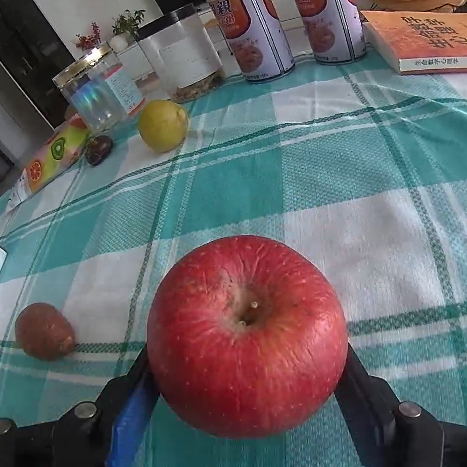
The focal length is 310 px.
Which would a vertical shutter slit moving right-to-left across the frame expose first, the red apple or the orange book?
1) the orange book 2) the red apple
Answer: 1
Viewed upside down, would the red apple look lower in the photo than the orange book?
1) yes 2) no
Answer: 2
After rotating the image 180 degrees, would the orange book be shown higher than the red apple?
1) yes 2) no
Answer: 2
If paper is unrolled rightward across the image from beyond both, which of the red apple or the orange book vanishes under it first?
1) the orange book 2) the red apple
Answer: 2
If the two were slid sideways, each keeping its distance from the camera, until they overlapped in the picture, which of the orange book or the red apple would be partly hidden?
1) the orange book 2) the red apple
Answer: 1
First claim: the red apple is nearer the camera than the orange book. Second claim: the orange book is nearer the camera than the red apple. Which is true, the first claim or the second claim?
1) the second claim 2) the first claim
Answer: 2
